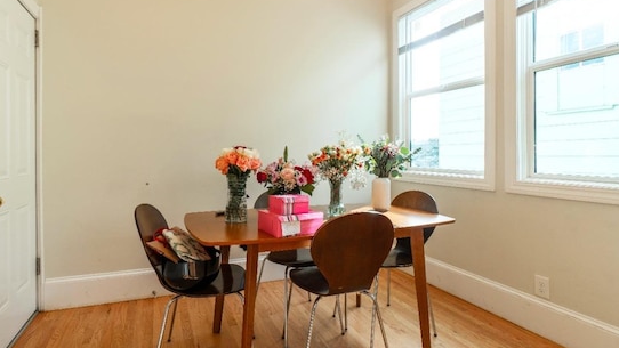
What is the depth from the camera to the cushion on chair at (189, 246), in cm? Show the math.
Opposite edges: (164, 229), (202, 261)
True size across the line of sight ≈ 24.3 cm
Size in pixels = √((202 − 164)² + (261 − 229)²) = 50 px
Focal length ≈ 360 px
Depth = focal length × true size / size in pixels = 360 × 24.3 / 50 = 175.0 cm
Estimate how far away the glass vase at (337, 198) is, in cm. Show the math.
Opposite edges: (337, 178), (335, 216)
True size across the line of sight ≈ 23.0 cm
Size in pixels = √((337 − 335)² + (216 − 178)²) = 38 px
Depth = focal length × true size / size in pixels = 360 × 23.0 / 38 = 217.9 cm
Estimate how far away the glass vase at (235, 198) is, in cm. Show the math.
Opposite edges: (236, 174), (235, 223)
True size across the line of sight ≈ 27.3 cm
Size in pixels = √((236 − 235)² + (223 − 174)²) = 49 px
Depth = focal length × true size / size in pixels = 360 × 27.3 / 49 = 200.6 cm
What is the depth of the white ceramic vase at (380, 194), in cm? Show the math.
Opposite edges: (381, 177), (380, 211)
True size across the line of sight ≈ 21.5 cm
Size in pixels = √((381 − 380)² + (211 − 177)²) = 34 px
Depth = focal length × true size / size in pixels = 360 × 21.5 / 34 = 227.6 cm
